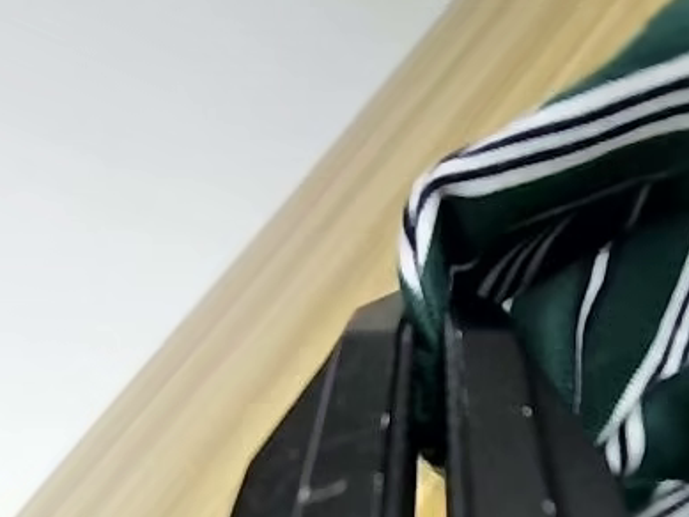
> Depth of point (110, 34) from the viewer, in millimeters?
The camera is 559 mm from point (110, 34).
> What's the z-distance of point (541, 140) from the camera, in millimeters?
Maybe 76 mm.
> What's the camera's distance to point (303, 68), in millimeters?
That's 623 mm.
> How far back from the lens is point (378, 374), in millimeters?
69 mm.
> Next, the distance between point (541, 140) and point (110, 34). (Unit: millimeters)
585 mm
